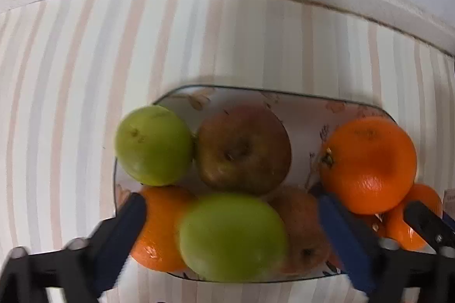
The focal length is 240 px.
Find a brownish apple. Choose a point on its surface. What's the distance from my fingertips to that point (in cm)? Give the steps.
Where the fingertips would meet: at (231, 190), depth ≈ 13.1 cm
Brownish apple: at (244, 143), depth ≈ 14.0 cm
Forward = object depth − fingertip depth = 14.0 − 13.1 = 0.9 cm
Right of the fingertips ≈ 0.8 cm
Down from the fingertips ≈ -2.6 cm
Straight-line distance = √(forward² + right² + down²) = √(0.9² + 0.8² + (-2.6)²) = 2.9 cm
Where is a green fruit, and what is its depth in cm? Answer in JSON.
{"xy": [153, 143], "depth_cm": 13.0}
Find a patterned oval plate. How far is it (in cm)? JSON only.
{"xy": [308, 119], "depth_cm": 19.5}
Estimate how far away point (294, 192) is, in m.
0.163
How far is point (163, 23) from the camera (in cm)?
20.8
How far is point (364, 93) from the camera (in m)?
0.218
